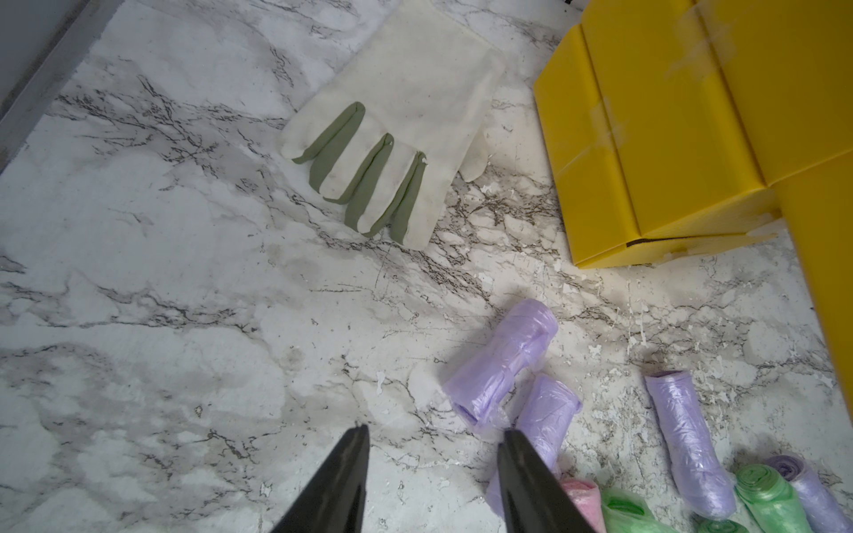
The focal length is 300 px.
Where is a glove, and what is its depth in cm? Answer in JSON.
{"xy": [386, 126], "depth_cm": 27.0}
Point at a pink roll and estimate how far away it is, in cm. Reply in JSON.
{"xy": [584, 495], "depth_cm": 21.6}
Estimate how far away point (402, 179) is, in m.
0.258
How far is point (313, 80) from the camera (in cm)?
27.2
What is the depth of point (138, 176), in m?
0.217
